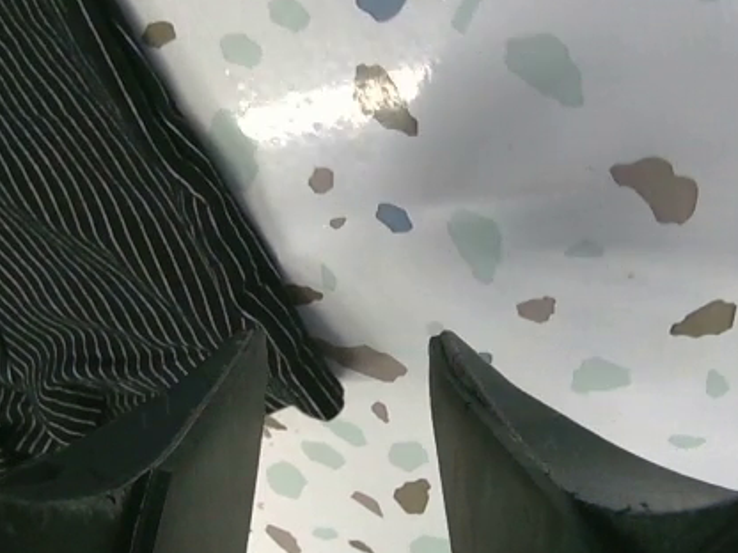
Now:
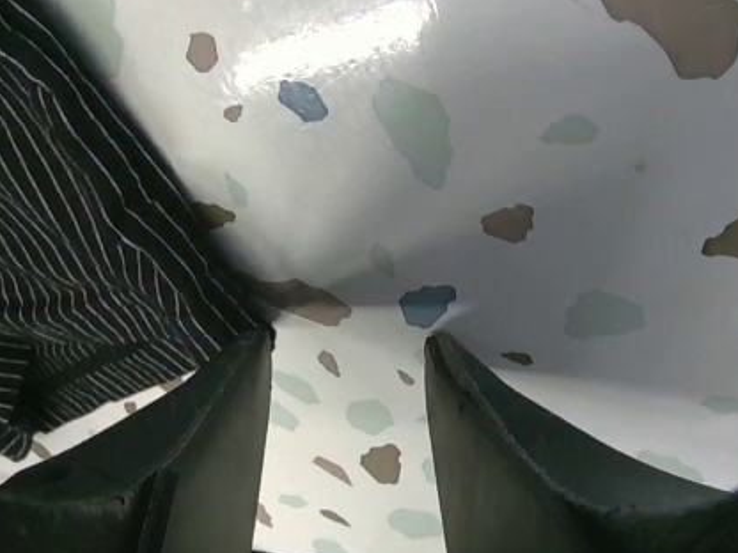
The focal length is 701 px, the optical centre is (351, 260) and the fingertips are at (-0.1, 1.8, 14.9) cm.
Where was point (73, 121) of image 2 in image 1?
[219, 224]
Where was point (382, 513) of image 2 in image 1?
[406, 540]
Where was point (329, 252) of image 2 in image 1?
[395, 324]
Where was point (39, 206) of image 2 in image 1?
[160, 283]
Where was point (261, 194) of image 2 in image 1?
[348, 280]
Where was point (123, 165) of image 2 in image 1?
[247, 258]
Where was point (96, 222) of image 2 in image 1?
[224, 299]
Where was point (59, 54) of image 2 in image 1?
[214, 176]
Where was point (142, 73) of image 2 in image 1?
[268, 190]
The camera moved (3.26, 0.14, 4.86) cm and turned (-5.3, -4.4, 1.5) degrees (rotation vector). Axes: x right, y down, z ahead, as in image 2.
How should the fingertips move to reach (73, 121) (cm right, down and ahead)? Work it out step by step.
Match in image 1: (219, 224)
Lens distortion: small
Corrected for the turn = (219, 224) rotated by (5.3, 4.4, -1.5) degrees = (271, 162)
Disparity in x = 271 - 73 = 198 px
Pixels from centre = 271 - 351 = -80 px
Depth = (focal length × move right - pixels from centre × move ahead) / disparity = (701 × 3.26 - (-80) × 4.86) / 198 = (2285.26 - (-388.8)) / 198 = 2674.06 / 198 = 13.5 cm
Right of the camera = (x - centre x) × depth / focal length = (73 - 351) × 13.5 / 701 = -5.4 cm
Down from the camera = (y - centre y) × depth / focal length = (121 - 260) × 13.5 / 701 = -2.7 cm
Offset = (right, down, depth) - fingertips = (-5.4, -2.7, 13.5) - (-0.1, 1.8, 14.9) = (-5.3, -4.5, -1.4) cm
Would the fingertips close on that exact spot? no
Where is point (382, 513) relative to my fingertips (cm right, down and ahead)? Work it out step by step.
Match in image 1: (406, 540)
Lens distortion: small
Corrected for the turn = (406, 540) rotated by (5.3, 4.4, -1.5) degrees = (464, 467)
Disparity in x = 464 - 382 = 82 px
Pixels from centre = 464 - 351 = 113 px
Depth = (focal length × move right - pixels from centre × move ahead) / disparity = (701 × 3.26 - 113 × 4.86) / 82 = (2285.26 - 549.18) / 82 = 1736.08 / 82 = 21.2 cm
Right of the camera = (x - centre x) × depth / focal length = (382 - 351) × 21.2 / 701 = 0.9 cm
Down from the camera = (y - centre y) × depth / focal length = (513 - 260) × 21.2 / 701 = 7.7 cm
Offset = (right, down, depth) - fingertips = (0.9, 7.7, 21.2) - (-0.1, 1.8, 14.9) = (1.0, 5.9, 6.3) cm
Would the fingertips close on that exact spot? no
